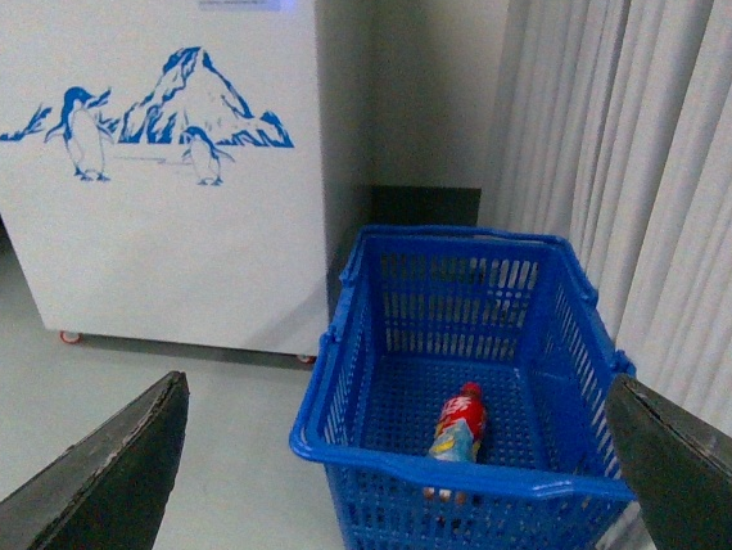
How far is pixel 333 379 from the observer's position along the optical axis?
1.809 feet

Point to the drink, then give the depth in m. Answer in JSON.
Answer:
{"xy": [456, 427], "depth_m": 0.692}

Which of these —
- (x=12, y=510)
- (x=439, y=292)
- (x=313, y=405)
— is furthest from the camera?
(x=439, y=292)

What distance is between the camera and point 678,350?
19.50 inches

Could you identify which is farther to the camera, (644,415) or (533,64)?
(533,64)

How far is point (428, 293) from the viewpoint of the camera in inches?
31.63

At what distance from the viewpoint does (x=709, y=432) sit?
81 mm

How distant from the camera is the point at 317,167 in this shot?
0.652 metres

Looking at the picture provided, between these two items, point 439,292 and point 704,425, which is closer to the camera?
point 704,425

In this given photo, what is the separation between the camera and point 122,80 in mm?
609

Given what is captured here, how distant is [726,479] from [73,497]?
0.294ft

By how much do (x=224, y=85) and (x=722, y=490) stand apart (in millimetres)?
627

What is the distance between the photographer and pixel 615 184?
0.590 m

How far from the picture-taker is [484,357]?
2.794ft

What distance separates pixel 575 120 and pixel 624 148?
153 mm

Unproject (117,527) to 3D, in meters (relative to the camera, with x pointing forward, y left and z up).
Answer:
(0.074, 0.037, -0.038)

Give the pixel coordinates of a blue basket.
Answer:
(453, 487)

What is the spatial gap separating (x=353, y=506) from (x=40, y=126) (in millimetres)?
611

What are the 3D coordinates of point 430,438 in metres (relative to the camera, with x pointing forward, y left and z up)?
(0.733, -0.092, -0.235)
